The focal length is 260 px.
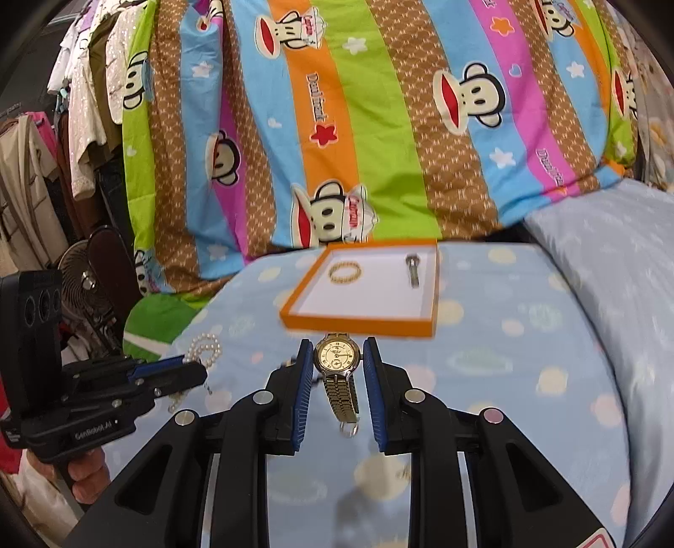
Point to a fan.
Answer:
(80,274)

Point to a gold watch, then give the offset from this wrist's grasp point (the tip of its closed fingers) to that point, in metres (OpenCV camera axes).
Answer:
(337,356), offset (-0.002, -0.004, -0.016)

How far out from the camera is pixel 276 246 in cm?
66.6

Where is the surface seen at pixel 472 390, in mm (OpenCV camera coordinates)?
(133, 106, 221)

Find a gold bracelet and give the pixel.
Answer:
(346,272)

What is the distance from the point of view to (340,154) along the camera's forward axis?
58.2cm

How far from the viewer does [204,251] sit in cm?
70.1

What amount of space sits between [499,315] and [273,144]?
620mm

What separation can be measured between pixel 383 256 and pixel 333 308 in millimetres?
151

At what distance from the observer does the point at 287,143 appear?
0.586 meters

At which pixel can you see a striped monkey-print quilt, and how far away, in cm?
(337,126), 57.2 cm

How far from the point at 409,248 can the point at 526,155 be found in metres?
0.404

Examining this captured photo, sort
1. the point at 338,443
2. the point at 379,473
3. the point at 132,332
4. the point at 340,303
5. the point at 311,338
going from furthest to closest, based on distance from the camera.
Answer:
the point at 132,332 → the point at 340,303 → the point at 311,338 → the point at 338,443 → the point at 379,473

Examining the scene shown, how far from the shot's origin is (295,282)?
1.580ft

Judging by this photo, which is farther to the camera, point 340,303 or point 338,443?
point 340,303

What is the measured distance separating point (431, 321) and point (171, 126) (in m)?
0.748

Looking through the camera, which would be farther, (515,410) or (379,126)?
(379,126)

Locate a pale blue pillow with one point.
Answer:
[611,261]

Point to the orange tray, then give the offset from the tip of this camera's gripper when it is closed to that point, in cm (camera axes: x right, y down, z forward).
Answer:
(358, 328), offset (2.4, 1.9, 19.1)

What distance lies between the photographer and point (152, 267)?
605 mm

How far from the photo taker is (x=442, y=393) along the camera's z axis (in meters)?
0.231

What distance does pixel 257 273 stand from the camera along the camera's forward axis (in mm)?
563

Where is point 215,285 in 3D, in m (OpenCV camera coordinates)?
(-0.364, 0.006, 0.711)
